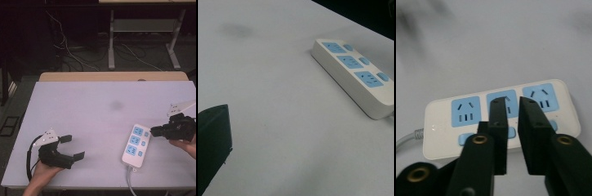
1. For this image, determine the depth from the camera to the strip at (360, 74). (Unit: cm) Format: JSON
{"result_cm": 26.6}
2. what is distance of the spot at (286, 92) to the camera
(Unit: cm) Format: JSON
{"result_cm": 23.9}
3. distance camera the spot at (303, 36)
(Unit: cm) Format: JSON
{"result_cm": 38.0}
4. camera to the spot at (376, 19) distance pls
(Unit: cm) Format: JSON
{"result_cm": 64.9}
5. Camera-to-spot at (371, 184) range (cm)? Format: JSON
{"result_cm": 17.3}
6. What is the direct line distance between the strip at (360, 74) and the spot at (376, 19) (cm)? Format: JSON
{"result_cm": 49.2}
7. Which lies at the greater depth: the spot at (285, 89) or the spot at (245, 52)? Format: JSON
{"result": "spot at (245, 52)"}
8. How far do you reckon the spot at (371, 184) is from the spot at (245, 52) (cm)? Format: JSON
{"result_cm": 23.6}
